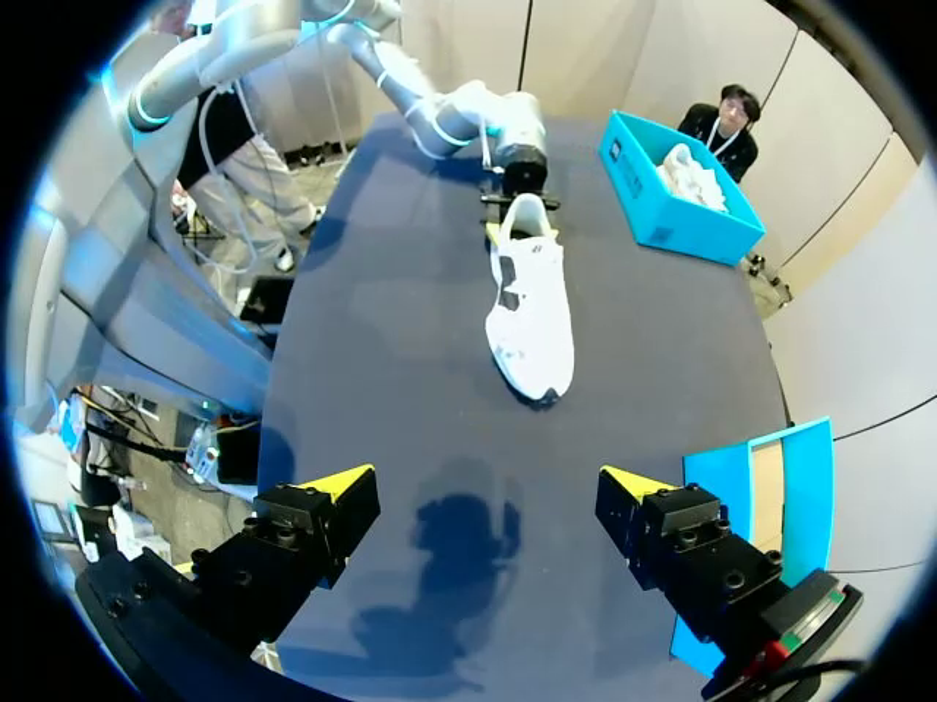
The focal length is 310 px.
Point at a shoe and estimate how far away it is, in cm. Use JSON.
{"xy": [529, 328], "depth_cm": 37.5}
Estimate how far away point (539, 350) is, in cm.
36.9
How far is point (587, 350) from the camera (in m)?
0.446
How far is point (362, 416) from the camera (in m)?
0.391
